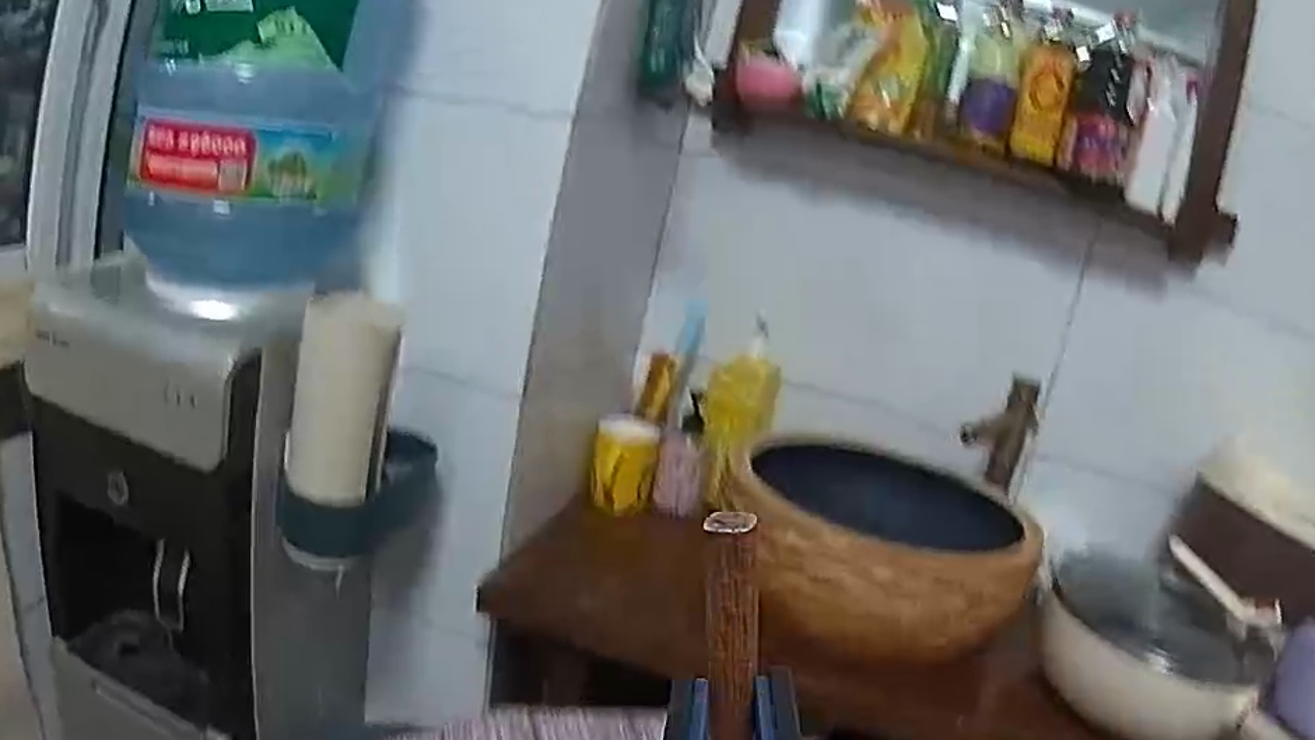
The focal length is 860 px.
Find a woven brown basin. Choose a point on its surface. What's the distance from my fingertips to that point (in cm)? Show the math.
Where the fingertips would meet: at (732, 700), depth ≈ 13.1 cm
Woven brown basin: at (889, 557), depth ≈ 81.6 cm
Ahead = object depth - fingertip depth = 81.6 - 13.1 = 68.5 cm
Right of the fingertips ≈ 15.0 cm
Down from the fingertips ≈ 4.3 cm
Total distance = √(ahead² + right² + down²) = √(68.5² + 15.0² + 4.3²) = 70.3 cm
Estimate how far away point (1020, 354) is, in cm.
115.1
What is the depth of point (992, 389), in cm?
117.2
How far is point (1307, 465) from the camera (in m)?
1.108
